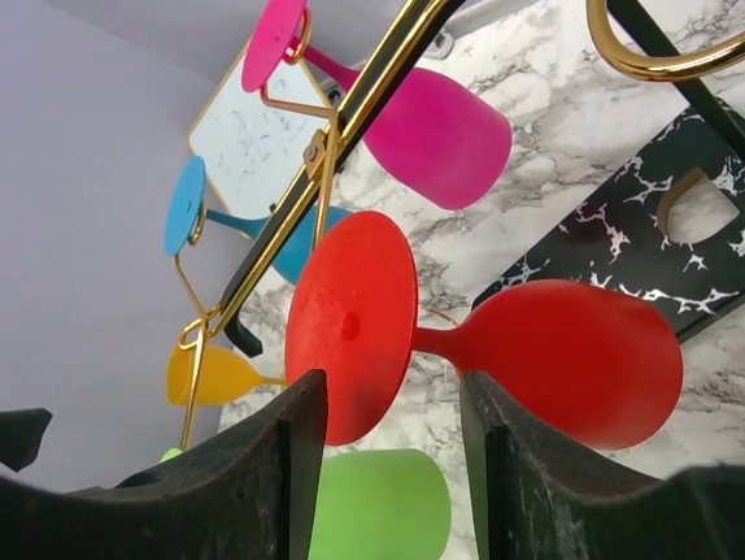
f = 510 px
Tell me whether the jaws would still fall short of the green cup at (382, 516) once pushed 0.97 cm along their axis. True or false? True.
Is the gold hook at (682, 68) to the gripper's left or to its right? Right.
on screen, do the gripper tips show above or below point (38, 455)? Above.
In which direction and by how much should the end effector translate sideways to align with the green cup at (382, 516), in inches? Left 0.6 in.
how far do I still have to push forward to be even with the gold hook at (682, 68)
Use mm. 16 mm.
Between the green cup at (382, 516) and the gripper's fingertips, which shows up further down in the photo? The green cup at (382, 516).
